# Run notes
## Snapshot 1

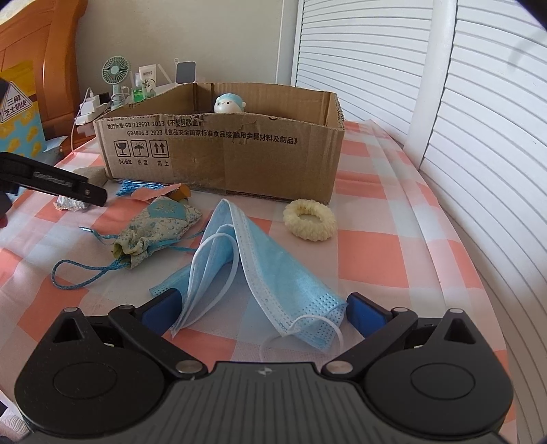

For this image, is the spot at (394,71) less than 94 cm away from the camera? Yes.
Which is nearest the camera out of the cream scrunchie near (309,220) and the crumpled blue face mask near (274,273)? The crumpled blue face mask.
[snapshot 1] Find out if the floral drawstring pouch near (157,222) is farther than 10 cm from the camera Yes.
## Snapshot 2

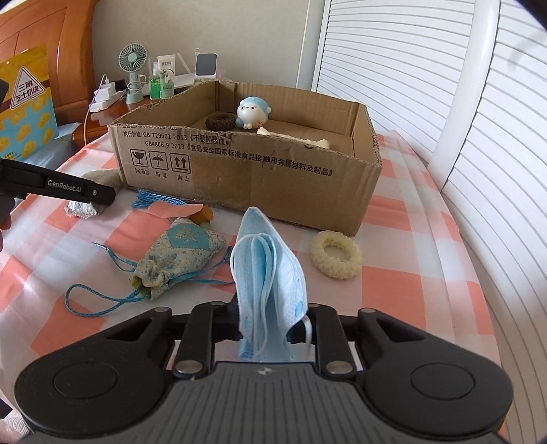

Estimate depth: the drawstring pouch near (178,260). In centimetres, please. 16.5 cm.
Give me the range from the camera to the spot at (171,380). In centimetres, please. 5.2 cm.
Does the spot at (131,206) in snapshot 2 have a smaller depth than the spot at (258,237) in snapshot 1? No.
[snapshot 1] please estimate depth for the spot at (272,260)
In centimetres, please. 12.4 cm.
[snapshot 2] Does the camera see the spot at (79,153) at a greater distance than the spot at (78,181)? Yes.
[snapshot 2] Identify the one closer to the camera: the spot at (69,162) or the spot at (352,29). The spot at (69,162).
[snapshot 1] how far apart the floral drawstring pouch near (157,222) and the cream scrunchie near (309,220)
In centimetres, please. 11.5 cm.
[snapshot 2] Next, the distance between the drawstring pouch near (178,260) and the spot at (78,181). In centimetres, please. 10.2 cm.
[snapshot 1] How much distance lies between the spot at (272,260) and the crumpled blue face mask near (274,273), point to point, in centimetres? 0.7 cm.
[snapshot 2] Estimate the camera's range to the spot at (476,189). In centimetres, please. 26.9 cm.
